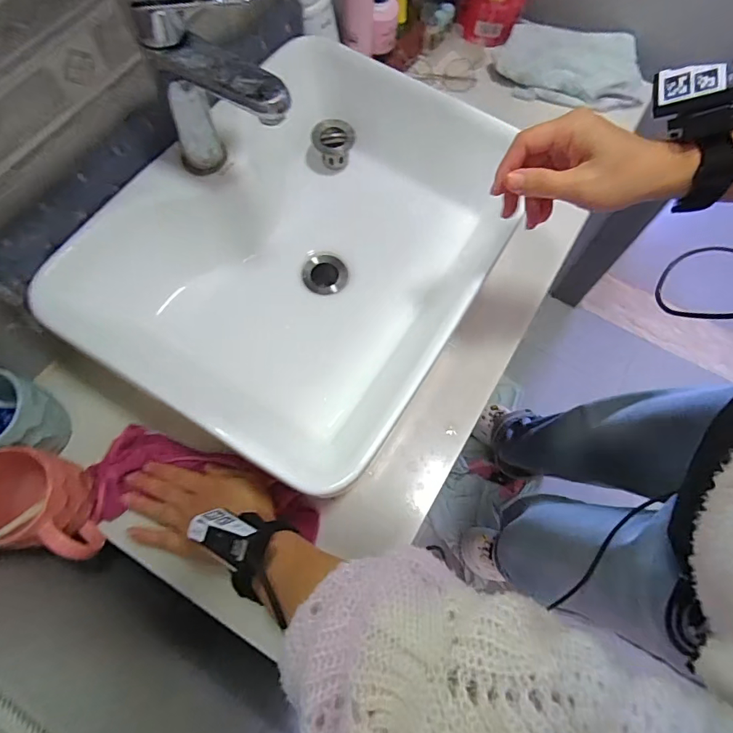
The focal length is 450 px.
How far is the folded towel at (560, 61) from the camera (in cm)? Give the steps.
Edges: (489, 65), (651, 85)
True span ~ 26.7 cm
Span in pixels = sqrt((651 - 489)**2 + (85 - 65)**2) = 163 px
Depth = focal length * true span / span in pixels = 450 * 26.7 / 163 = 73.7 cm
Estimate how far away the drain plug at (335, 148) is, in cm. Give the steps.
Edges: (333, 119), (333, 171)
True span ~ 7.0 cm
Span in pixels = 171 - 119 = 52 px
Depth = focal length * true span / span in pixels = 450 * 7.0 / 52 = 60.6 cm
